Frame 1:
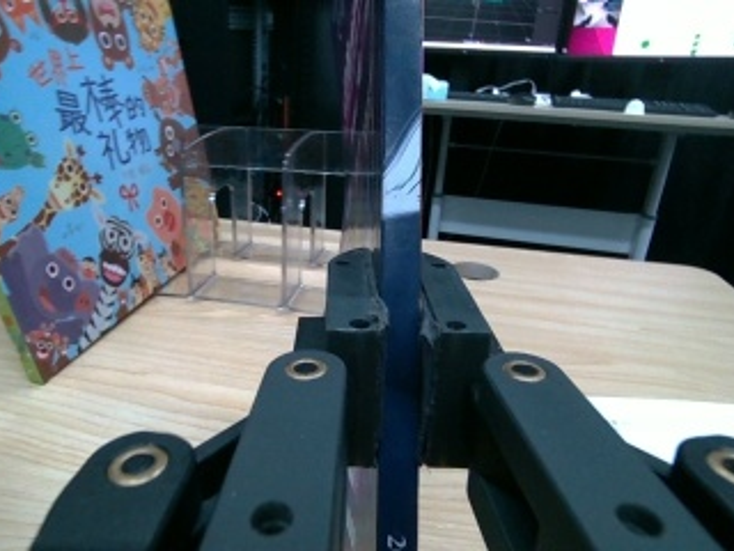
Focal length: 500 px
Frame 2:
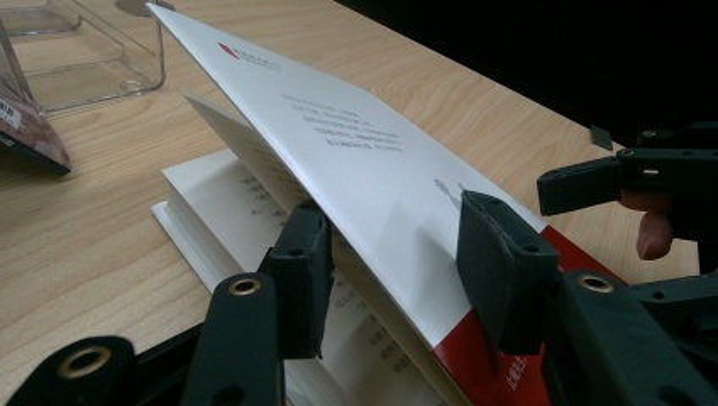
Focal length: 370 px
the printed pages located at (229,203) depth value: 17.1 cm
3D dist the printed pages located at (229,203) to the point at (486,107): 30.1 cm
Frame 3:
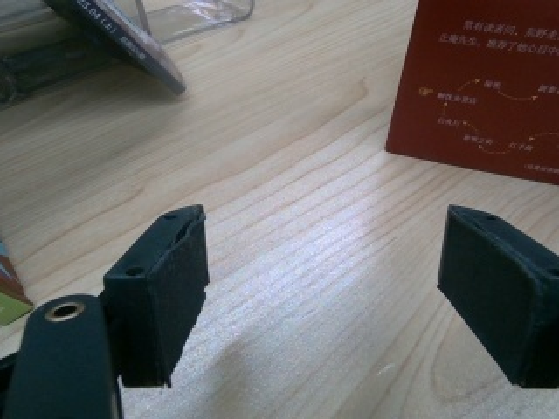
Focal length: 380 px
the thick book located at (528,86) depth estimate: 13.4 cm
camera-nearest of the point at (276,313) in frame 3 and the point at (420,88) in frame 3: the point at (276,313) in frame 3
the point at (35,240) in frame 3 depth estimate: 14.4 cm
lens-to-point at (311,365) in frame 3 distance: 11.3 cm
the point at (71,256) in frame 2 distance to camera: 15.7 cm
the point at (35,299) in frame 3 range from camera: 12.8 cm
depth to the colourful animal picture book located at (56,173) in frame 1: 30.7 cm
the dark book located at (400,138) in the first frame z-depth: 7.6 cm
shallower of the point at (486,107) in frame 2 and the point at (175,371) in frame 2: the point at (175,371) in frame 2
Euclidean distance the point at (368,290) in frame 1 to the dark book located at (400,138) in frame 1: 2.7 cm
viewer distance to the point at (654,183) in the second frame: 17.6 cm
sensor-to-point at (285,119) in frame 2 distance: 11.2 cm
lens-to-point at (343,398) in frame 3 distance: 10.6 cm
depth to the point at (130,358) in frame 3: 6.8 cm
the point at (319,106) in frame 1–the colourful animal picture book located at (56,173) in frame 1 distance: 181.1 cm
